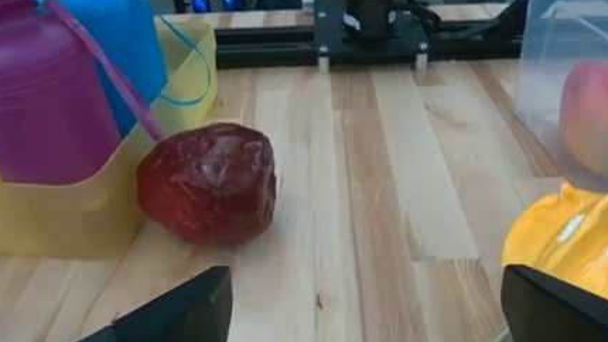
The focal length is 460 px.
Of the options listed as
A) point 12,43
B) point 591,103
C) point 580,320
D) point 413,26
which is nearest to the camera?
point 580,320

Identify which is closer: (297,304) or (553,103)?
(297,304)

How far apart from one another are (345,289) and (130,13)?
224 millimetres

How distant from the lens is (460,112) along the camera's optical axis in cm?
42.4

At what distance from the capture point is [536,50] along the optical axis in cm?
36.1

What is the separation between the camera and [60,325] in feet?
0.86

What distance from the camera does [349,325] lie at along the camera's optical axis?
0.817ft

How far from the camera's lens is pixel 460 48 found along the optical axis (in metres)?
0.51

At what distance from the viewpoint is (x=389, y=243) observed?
29.7cm

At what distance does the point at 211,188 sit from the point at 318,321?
0.318 ft

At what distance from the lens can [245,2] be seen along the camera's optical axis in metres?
2.51

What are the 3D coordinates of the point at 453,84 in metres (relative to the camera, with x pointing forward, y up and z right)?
(0.469, 0.089, 0.155)

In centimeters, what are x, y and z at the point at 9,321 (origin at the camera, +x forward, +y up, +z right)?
(26.8, -8.7, -17.0)

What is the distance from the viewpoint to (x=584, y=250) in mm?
217

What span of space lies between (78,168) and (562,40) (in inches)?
13.22

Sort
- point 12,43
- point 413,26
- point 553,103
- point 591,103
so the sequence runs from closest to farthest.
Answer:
point 12,43 → point 591,103 → point 553,103 → point 413,26

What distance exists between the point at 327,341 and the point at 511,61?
1.324 ft

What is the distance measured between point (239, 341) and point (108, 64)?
16.8 cm

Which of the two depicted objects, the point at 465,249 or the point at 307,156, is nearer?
the point at 465,249

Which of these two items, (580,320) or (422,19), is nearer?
(580,320)

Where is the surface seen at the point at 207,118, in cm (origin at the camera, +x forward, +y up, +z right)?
(44.3, 4.9, -9.0)

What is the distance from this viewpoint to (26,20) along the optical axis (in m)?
0.24

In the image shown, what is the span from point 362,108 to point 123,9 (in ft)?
0.73
